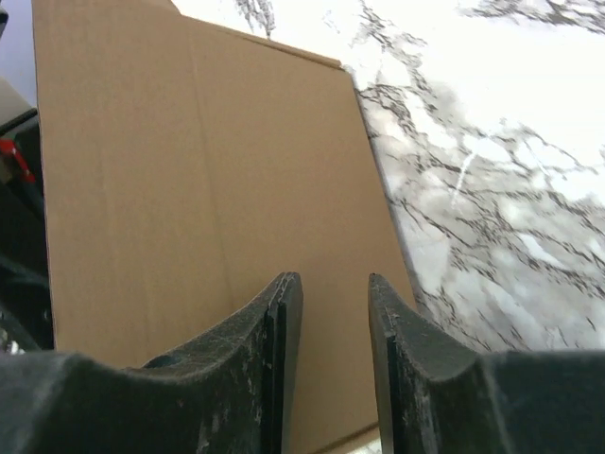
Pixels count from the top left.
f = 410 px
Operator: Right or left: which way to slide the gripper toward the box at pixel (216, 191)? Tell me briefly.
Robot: For the box at pixel (216, 191), it's left.
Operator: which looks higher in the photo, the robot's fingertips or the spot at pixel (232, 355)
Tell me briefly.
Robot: The robot's fingertips are higher in the photo.
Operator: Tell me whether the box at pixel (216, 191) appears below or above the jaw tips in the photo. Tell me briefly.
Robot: In the photo, the box at pixel (216, 191) is above the jaw tips.
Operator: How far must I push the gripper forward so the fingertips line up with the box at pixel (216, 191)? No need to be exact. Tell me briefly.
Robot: 3cm forward.
